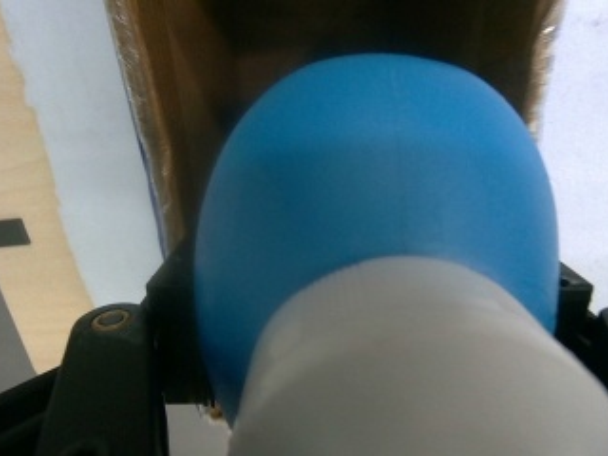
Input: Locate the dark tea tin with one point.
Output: not in this picture
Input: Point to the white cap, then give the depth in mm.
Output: (426, 365), 54 millimeters
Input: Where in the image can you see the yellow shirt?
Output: not found
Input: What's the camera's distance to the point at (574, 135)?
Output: 264 millimeters
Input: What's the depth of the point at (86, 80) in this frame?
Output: 259 millimeters
